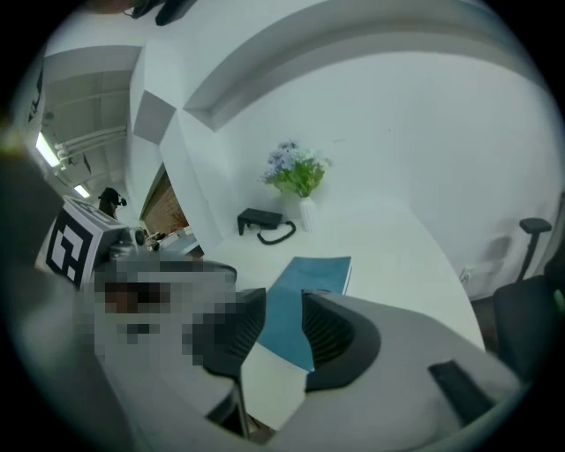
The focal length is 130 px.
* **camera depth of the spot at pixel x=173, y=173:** 63.1 cm
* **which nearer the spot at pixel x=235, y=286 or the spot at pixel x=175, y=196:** the spot at pixel x=235, y=286
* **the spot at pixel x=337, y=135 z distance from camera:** 39.0 cm
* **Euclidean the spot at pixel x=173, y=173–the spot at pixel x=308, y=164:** 79.5 cm
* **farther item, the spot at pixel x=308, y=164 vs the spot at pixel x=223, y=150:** the spot at pixel x=223, y=150
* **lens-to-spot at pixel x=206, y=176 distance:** 56.2 cm
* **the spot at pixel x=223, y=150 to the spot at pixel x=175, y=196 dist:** 101.7 cm
